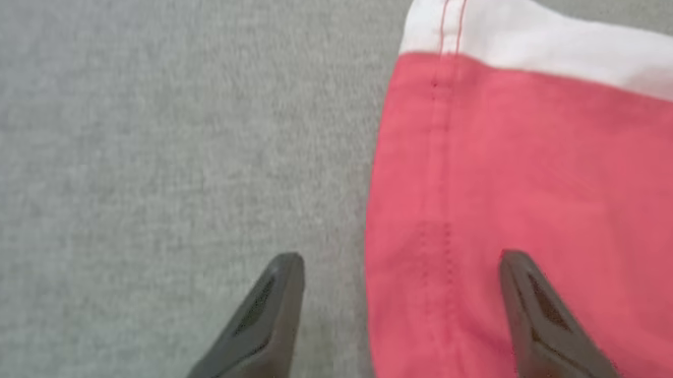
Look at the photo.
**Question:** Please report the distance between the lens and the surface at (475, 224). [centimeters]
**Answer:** 11.7

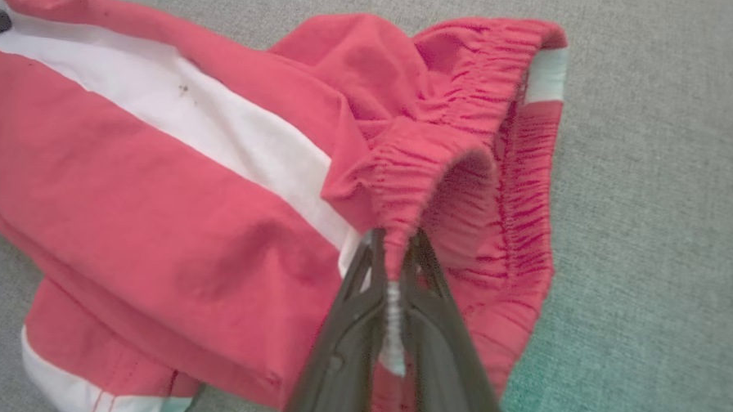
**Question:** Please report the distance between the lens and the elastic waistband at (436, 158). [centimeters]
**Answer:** 9.4

